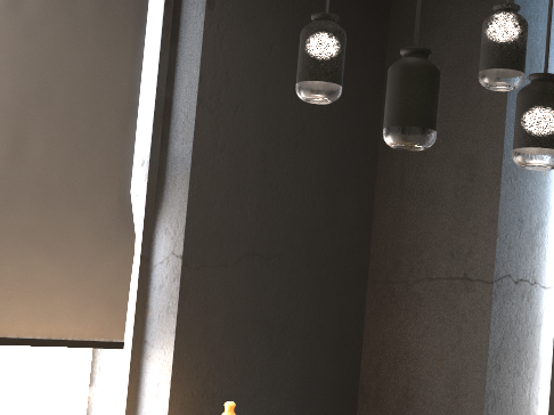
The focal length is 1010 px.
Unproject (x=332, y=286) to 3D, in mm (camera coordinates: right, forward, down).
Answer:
(247, 4561, 357)

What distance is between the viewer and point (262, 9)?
4263 millimetres

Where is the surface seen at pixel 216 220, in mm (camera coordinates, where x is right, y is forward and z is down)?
(-249, 4090, 54)

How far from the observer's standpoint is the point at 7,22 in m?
3.68

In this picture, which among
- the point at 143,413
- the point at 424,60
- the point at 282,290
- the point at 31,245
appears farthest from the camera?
the point at 282,290

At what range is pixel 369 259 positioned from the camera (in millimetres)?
4732

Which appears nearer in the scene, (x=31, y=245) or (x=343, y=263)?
(x=31, y=245)

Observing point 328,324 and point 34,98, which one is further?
point 328,324

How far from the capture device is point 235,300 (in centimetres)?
416

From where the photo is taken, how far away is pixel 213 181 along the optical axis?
408 cm

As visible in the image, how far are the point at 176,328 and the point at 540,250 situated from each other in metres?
1.66

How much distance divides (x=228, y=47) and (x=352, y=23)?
30.3 inches

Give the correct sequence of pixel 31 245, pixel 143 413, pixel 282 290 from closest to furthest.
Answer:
pixel 31 245
pixel 143 413
pixel 282 290

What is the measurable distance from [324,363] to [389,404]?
0.35 metres

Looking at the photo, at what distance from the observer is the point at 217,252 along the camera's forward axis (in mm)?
4094

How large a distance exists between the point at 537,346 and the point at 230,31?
1.90 m

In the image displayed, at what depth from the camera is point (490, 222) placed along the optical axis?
4.28 meters

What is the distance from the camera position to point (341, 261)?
15.1ft

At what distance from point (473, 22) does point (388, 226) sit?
38.6 inches

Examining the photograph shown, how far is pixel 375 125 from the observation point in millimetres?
4756

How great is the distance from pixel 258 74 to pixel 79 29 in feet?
2.57

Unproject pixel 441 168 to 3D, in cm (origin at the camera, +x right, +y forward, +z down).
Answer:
(72, 450, -17)

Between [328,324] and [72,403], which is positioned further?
[328,324]
